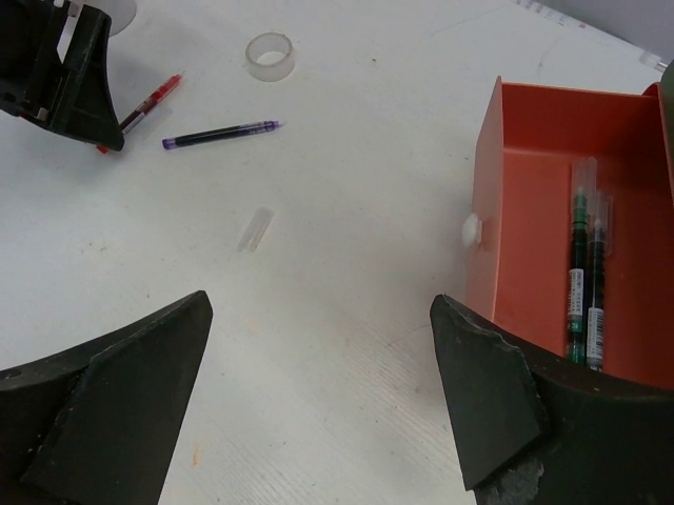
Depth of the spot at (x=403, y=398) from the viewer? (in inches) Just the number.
12
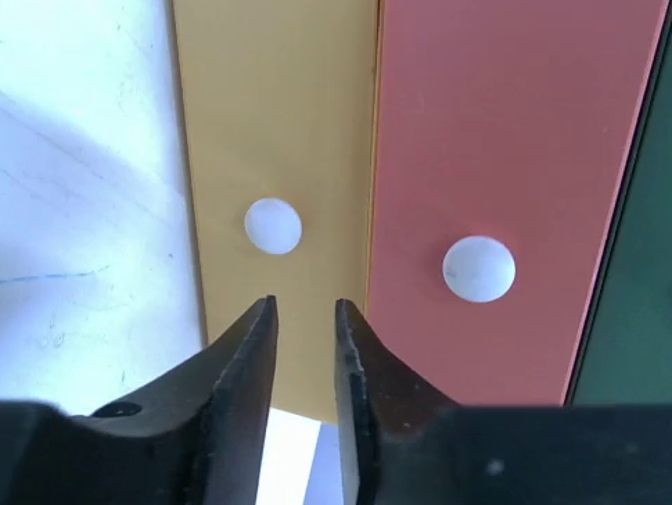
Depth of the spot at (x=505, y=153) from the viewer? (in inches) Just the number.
6
